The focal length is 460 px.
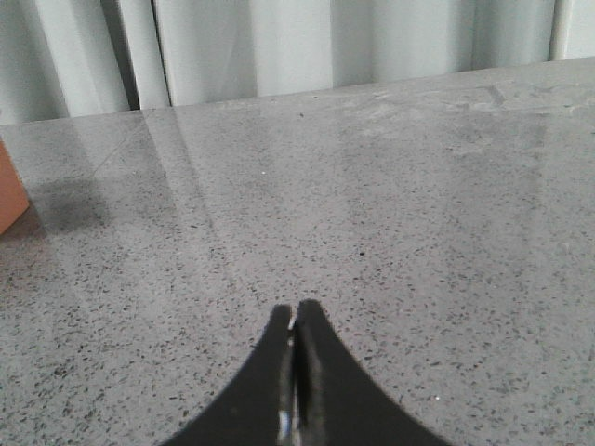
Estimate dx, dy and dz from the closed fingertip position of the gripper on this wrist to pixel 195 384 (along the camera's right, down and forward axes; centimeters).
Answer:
(-4.6, 4.3, 8.4)

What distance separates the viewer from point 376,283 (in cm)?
24.8

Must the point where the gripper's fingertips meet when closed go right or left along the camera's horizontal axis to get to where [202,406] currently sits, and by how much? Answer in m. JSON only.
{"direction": "left", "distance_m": 0.041}

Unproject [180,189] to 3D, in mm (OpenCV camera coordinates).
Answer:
(-97, -20, 391)

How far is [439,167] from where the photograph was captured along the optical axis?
0.369m

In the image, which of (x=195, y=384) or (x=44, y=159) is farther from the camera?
(x=44, y=159)

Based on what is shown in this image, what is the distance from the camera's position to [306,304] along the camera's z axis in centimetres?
11.4

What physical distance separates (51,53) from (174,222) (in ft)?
1.402

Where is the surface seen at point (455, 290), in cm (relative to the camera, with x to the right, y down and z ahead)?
(8.2, 4.0, 23.6)

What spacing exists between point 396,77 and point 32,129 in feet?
1.641

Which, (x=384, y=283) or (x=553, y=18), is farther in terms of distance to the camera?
(x=553, y=18)

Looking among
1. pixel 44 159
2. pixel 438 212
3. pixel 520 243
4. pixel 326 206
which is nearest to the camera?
pixel 520 243

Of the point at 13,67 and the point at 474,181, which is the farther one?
the point at 13,67

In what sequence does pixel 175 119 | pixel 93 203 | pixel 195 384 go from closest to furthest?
pixel 195 384 < pixel 93 203 < pixel 175 119

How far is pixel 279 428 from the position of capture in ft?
0.212

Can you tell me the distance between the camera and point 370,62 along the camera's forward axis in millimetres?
636

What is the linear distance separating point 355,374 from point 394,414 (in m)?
0.013

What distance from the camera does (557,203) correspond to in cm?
29.9

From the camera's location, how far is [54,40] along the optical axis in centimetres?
60.6

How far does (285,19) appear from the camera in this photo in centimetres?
59.6

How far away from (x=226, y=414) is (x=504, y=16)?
2.221ft

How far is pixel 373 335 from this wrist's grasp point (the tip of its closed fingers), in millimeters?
107

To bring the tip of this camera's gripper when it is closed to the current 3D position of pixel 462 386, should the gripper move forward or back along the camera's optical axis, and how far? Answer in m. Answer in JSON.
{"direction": "forward", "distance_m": 0.068}

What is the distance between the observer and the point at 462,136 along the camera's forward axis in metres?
0.425

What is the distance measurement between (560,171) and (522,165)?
26 mm

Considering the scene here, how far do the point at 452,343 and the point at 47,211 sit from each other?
0.330 m

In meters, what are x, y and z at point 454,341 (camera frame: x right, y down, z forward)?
(0.071, 0.058, 0.206)
